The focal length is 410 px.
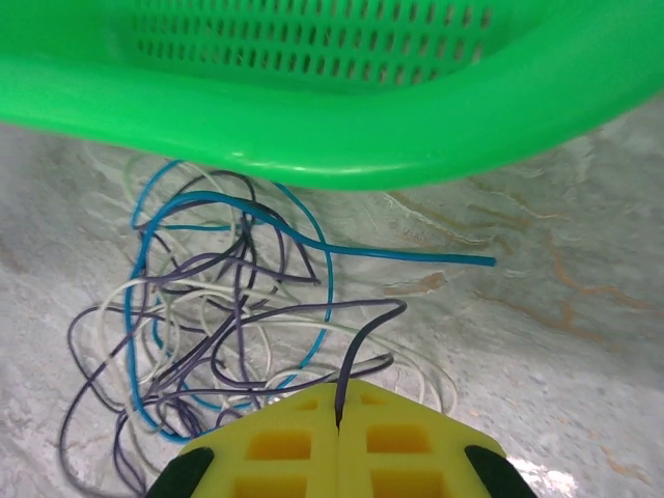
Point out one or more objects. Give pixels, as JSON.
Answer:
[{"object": "dark strand", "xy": [350, 350]}]

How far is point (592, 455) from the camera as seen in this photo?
0.135m

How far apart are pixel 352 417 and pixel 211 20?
0.605 feet

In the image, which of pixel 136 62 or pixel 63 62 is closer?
pixel 63 62

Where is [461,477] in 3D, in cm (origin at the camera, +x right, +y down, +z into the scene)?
(1.8, 3.2, 5.6)

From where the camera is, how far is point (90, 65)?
88 millimetres

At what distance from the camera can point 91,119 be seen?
0.271 feet

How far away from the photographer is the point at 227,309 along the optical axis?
0.184 m

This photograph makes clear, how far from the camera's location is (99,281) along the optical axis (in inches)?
8.32

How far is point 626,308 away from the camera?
13.2 cm

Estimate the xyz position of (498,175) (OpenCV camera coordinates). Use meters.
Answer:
(0.059, -0.026, 0.145)

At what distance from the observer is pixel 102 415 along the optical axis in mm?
210

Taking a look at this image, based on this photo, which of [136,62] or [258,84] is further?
[136,62]

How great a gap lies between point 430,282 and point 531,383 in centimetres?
4.9

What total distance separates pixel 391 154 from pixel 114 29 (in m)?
0.208

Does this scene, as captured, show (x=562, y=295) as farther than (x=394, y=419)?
Yes

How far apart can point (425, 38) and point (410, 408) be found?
0.134m

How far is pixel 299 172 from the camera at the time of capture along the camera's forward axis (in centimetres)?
6.7
